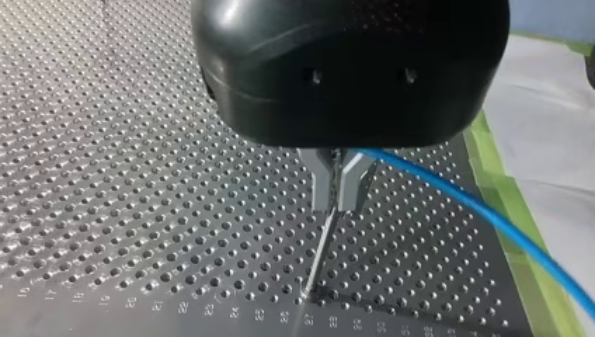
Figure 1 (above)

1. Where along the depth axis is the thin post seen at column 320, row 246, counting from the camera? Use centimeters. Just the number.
31.6
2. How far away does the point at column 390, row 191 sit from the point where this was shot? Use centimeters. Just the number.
46.3
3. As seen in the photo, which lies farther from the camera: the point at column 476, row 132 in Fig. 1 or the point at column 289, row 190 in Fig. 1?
point at column 476, row 132 in Fig. 1
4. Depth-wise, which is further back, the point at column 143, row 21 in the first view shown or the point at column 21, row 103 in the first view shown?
point at column 143, row 21 in the first view shown
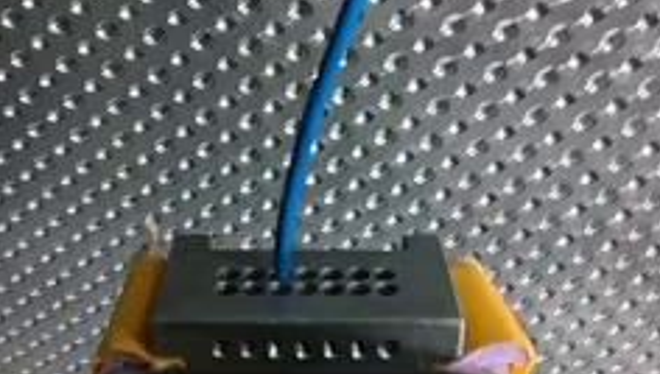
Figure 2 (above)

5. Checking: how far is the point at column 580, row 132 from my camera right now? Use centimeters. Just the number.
35.8
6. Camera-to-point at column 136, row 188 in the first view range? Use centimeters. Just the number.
41.4
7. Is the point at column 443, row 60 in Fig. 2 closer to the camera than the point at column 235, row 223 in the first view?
Yes
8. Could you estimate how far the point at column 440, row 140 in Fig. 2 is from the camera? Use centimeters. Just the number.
37.2
